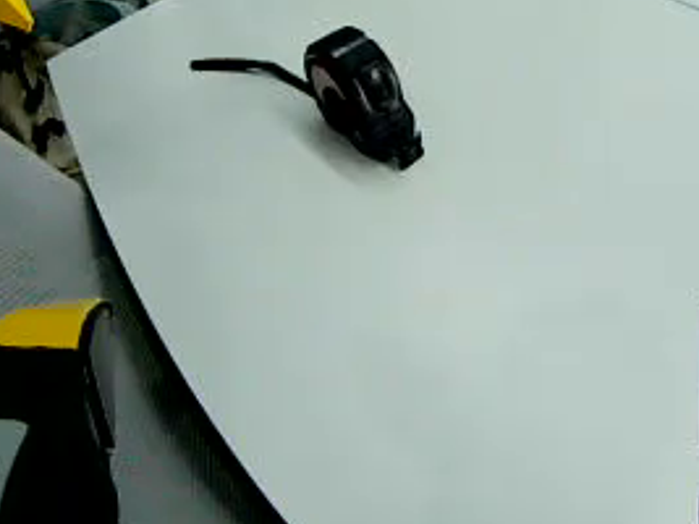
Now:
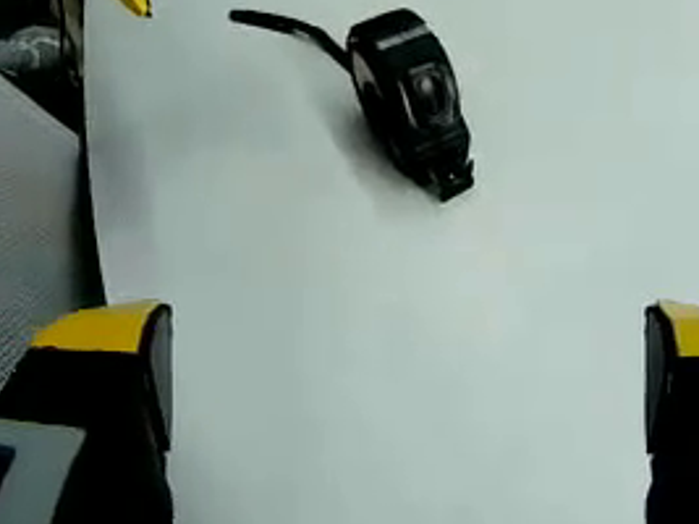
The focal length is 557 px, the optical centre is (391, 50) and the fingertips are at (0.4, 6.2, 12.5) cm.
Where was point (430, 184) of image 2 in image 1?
[390, 158]
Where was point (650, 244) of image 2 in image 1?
[587, 194]
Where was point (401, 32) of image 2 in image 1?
[349, 43]
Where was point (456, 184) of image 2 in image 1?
[411, 154]
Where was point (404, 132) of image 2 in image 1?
[363, 119]
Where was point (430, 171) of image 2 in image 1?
[389, 147]
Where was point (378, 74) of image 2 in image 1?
[336, 77]
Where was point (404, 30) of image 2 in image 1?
[350, 41]
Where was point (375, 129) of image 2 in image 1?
[336, 126]
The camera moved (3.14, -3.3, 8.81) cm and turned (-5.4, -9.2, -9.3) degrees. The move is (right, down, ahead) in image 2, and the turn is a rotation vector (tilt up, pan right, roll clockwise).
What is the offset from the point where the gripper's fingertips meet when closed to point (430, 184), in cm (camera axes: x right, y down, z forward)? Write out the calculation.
Same point in image 1: (390, 158)
Lens distortion: small
Without the rotation = (390, 158) rotated by (5.4, 9.2, 9.3) degrees = (466, 111)
Shift in y = 111 - 184 = -73 px
Pixels from centre = 111 - 50 = 61 px
Depth = (focal length * move down - pixels from centre * move ahead) / shift = (557 * (-3.3) - 61 * 8.81) / (-73) = (-1838.1 - 537.41) / (-73) = -2375.51 / (-73) = 32.5 cm
Right of the camera ~ 2.3 cm
Down from the camera ~ 8.0 cm
From the fingertips = (right, down, depth) - fingertips = (2.3, 8.0, 32.5) - (0.4, 6.2, 12.5) = (1.9, 1.8, 20.0) cm
Would closing now pinch that exact spot? no
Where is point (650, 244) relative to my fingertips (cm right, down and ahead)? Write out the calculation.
Same point in image 1: (587, 194)
Lens distortion: too large to triangulate
Depth by eye ~ 27.6 cm
Right of the camera ~ 14.6 cm
Down from the camera ~ 10.9 cm
From the fingertips = (right, down, depth) - fingertips = (14.6, 10.9, 27.6) - (0.4, 6.2, 12.5) = (14.2, 4.7, 15.1) cm
Would closing now pinch that exact spot? no
